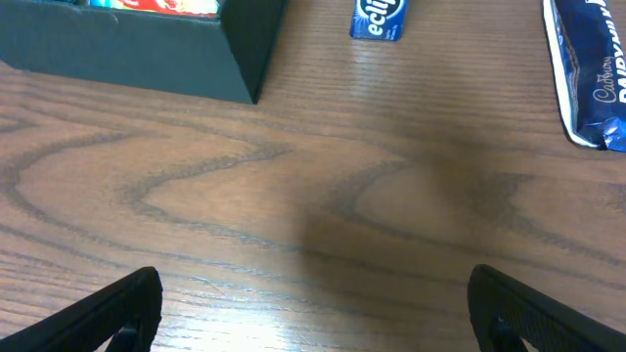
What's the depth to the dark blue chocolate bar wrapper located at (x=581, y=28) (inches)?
approximately 8.4 in

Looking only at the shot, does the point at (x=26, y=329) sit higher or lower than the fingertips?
lower

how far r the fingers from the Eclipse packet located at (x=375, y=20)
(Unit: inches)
approximately 8.0 in

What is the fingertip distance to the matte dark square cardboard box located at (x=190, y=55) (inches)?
approximately 6.3 in

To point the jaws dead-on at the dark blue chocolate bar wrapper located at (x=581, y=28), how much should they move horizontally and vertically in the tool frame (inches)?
right 7.2 in / up 2.9 in

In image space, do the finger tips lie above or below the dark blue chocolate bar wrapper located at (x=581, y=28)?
below

